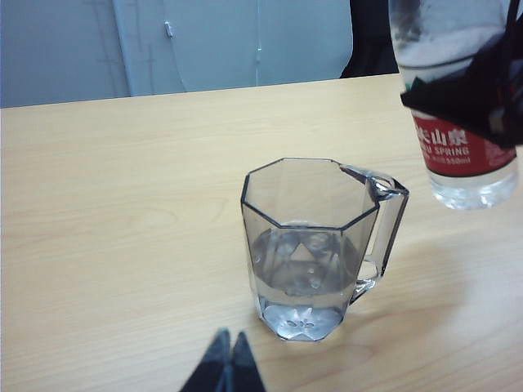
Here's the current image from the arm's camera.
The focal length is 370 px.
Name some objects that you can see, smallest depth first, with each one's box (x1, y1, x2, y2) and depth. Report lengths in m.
clear glass mug: [241, 158, 409, 341]; 0.189 m
black chair: [341, 0, 398, 78]; 1.568 m

